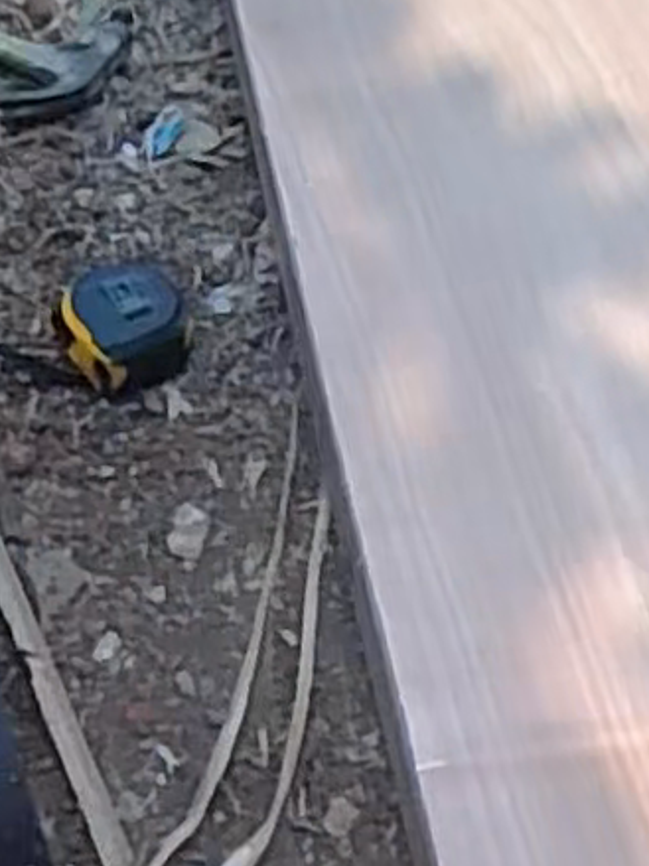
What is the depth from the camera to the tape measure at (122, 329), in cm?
83.7
